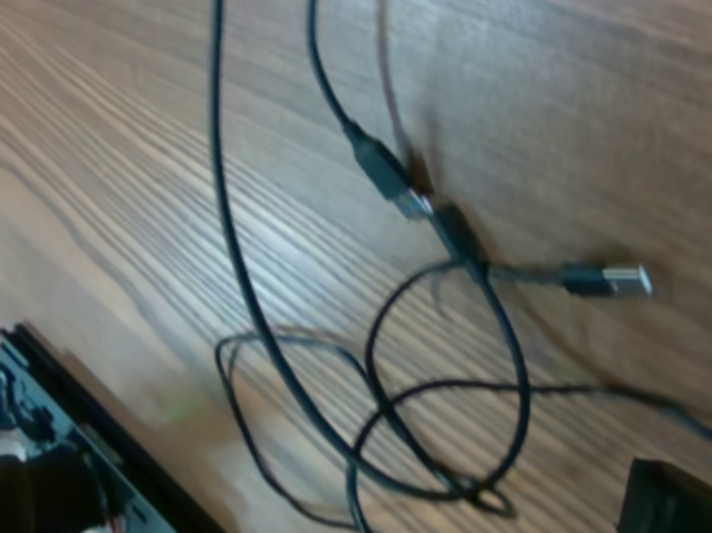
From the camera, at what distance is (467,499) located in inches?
11.25

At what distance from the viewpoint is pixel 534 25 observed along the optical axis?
22.5cm

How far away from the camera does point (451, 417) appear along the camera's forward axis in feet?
0.92

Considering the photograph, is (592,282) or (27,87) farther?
(27,87)

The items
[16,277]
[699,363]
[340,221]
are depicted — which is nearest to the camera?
[699,363]

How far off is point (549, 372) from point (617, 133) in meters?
0.10

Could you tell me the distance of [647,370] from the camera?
0.23m

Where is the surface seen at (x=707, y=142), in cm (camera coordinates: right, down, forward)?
(11.3, -4.0, 20.2)

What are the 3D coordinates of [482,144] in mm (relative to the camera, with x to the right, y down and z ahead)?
(49, -48, 245)

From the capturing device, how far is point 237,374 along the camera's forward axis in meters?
0.36

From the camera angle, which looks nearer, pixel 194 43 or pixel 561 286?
pixel 561 286

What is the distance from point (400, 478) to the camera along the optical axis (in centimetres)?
30.6

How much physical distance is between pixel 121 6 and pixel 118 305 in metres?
0.19

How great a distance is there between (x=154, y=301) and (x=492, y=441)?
0.746 feet

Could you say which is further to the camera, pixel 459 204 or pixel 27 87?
pixel 27 87

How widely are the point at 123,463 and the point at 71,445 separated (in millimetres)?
47

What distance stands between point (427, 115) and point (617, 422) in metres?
0.14

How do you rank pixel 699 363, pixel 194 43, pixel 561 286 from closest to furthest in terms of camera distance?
pixel 699 363
pixel 561 286
pixel 194 43

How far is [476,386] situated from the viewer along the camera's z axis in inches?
10.65

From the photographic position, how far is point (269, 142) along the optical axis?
1.007ft

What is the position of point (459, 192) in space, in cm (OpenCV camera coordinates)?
(4.2, -3.0, 25.5)

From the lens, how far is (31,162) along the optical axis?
43.8cm

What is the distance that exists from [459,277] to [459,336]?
26 millimetres
